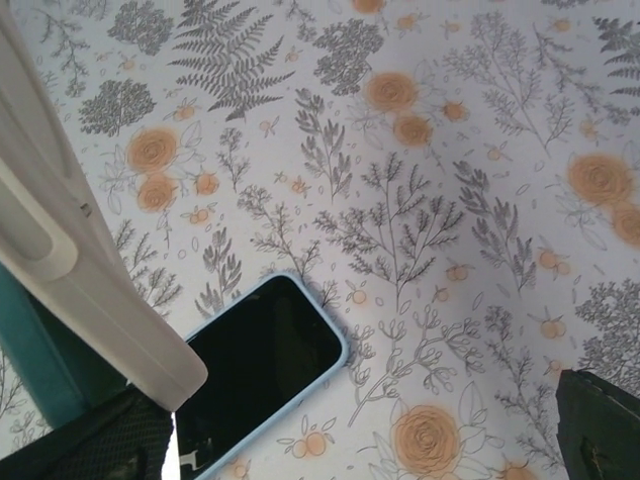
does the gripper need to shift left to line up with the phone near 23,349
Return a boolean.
True
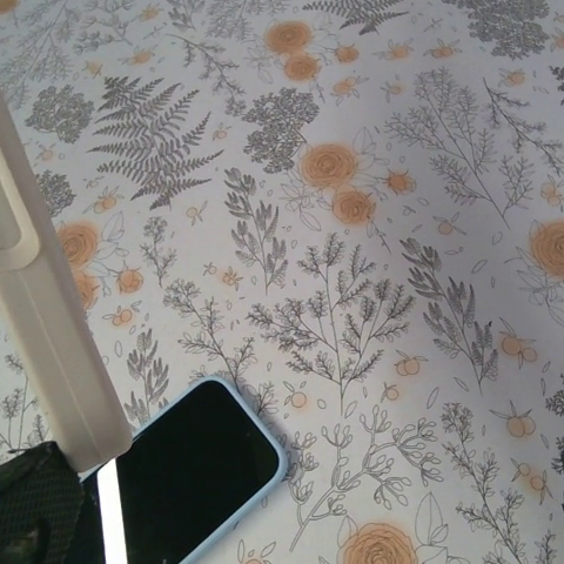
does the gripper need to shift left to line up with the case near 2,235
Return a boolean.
True
